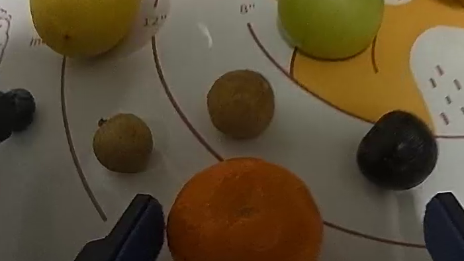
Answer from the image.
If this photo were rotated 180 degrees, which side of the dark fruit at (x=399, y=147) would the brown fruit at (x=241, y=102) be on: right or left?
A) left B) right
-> B
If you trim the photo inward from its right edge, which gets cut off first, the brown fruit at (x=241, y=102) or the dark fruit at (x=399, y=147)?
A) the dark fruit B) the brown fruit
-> A
